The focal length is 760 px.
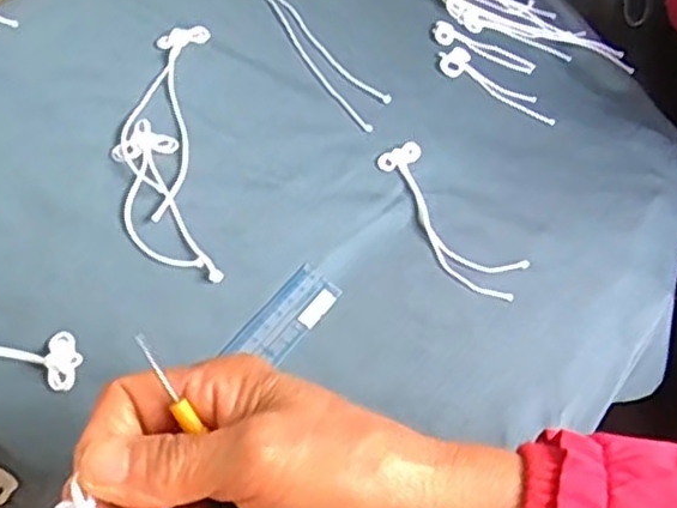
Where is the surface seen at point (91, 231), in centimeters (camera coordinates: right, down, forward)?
(-13.6, -1.2, 43.6)

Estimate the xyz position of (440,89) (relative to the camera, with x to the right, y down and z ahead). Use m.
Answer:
(0.070, -0.113, 0.519)

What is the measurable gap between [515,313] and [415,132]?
5.49 inches

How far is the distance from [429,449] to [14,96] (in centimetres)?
37.3

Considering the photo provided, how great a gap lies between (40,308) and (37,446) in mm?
73

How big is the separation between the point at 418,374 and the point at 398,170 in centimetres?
13.6

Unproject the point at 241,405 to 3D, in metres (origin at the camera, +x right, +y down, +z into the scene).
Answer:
(-0.034, 0.054, 0.270)

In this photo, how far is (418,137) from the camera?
0.484m

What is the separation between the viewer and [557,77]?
55.5 cm

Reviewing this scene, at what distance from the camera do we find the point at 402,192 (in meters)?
0.463

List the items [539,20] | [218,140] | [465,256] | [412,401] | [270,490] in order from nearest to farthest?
[270,490]
[412,401]
[465,256]
[218,140]
[539,20]

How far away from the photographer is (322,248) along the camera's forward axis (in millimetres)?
437

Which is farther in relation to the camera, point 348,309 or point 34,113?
point 34,113

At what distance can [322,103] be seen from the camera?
0.501 m

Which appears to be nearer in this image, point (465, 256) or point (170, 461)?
point (170, 461)

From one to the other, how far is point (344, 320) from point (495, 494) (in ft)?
0.566

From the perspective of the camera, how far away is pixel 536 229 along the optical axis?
0.453 m

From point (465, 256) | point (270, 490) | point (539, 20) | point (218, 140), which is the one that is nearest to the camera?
point (270, 490)

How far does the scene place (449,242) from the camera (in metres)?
0.444

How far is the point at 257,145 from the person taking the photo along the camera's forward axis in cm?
48.0

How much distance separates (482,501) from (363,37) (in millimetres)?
372

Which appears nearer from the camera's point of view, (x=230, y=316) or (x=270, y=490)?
(x=270, y=490)

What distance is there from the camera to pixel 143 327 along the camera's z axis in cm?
40.0
